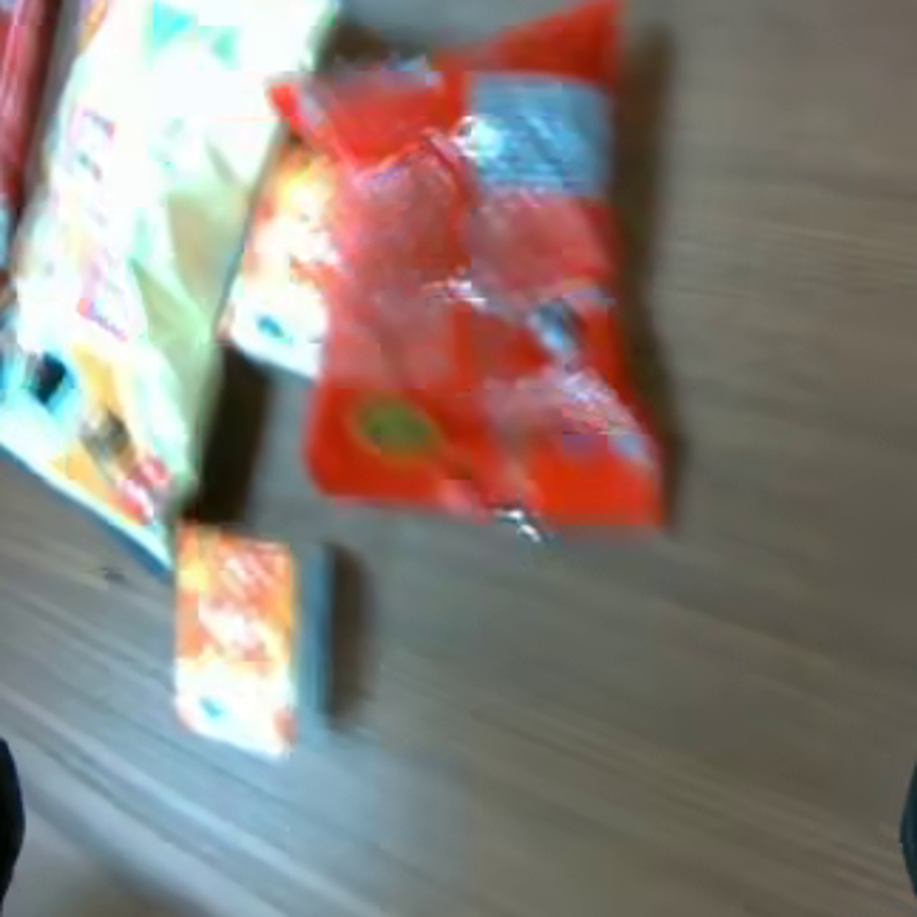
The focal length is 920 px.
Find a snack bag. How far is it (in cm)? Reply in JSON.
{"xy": [475, 421], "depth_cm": 27.5}
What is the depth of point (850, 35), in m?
0.267
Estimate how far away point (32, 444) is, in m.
0.363
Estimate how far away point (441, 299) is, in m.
0.266
